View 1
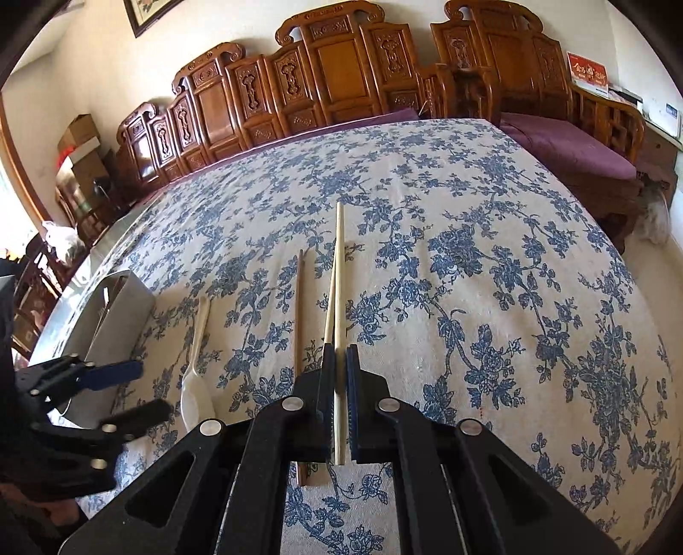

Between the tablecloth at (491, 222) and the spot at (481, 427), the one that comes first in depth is the spot at (481, 427).
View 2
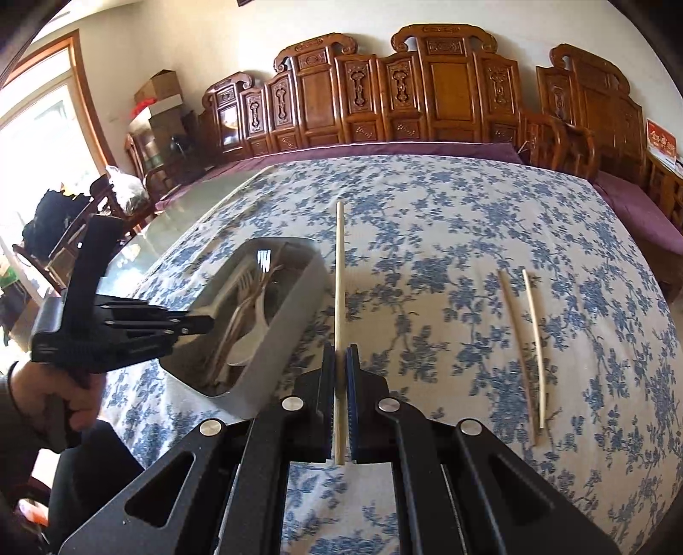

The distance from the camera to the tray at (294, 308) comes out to 10.0 inches.
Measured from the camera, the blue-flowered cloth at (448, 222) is 14.3 inches away.
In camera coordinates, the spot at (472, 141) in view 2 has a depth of 38.9 inches.
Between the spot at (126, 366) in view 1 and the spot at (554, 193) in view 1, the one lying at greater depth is the spot at (554, 193) in view 1.
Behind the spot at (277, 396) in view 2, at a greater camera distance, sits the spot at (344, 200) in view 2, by 10.0 inches.
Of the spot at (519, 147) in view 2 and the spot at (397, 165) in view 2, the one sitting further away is the spot at (519, 147) in view 2.
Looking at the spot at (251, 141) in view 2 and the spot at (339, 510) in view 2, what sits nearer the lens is the spot at (339, 510) in view 2.
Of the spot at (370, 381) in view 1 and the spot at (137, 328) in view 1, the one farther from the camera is the spot at (137, 328) in view 1.
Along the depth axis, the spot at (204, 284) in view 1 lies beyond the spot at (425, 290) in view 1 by 3.3 inches.
